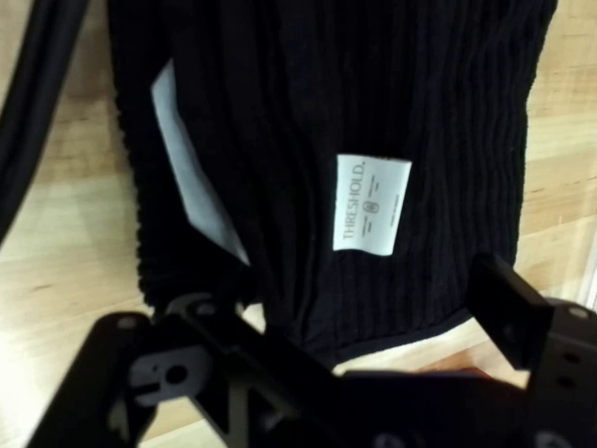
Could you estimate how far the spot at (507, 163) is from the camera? Roughly 22.1 cm from the viewpoint.
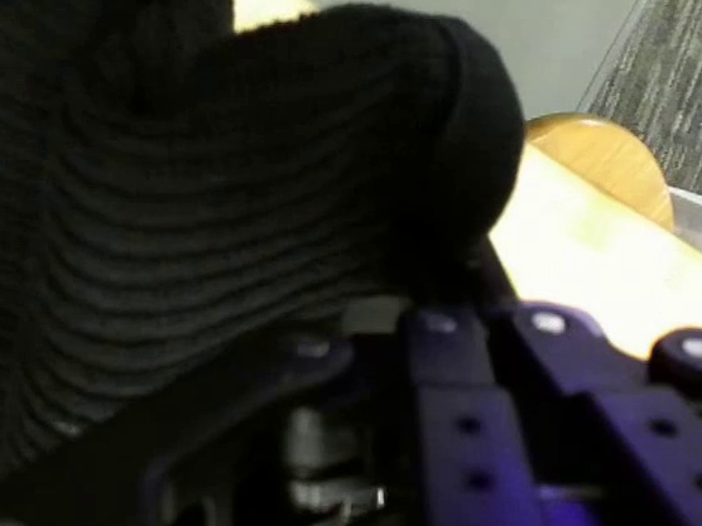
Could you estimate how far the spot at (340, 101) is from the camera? Roughly 17.2 cm from the viewpoint.
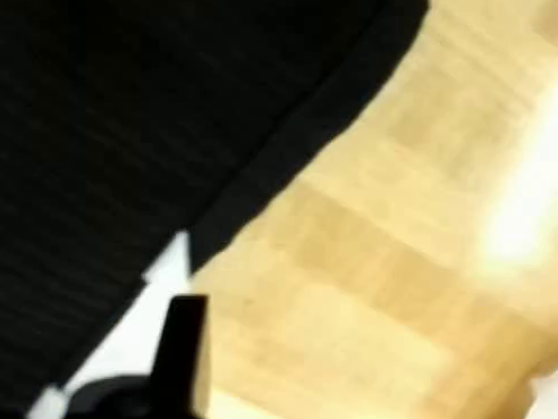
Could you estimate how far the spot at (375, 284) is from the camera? Roughly 28.9 cm from the viewpoint.
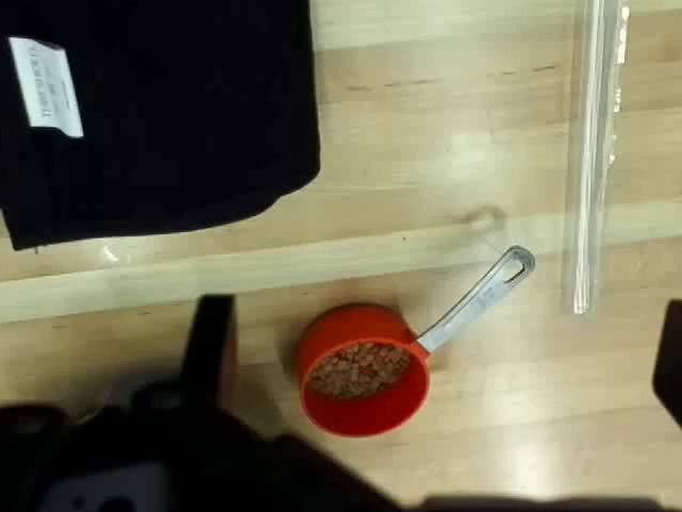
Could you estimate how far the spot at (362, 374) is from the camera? Roughly 46.4 cm from the viewpoint.
